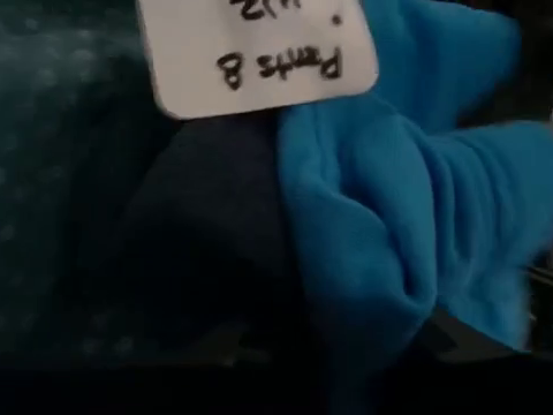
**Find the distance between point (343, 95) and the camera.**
about 3.5 inches

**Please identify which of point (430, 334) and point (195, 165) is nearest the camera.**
point (430, 334)

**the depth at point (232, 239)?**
about 3.2 inches

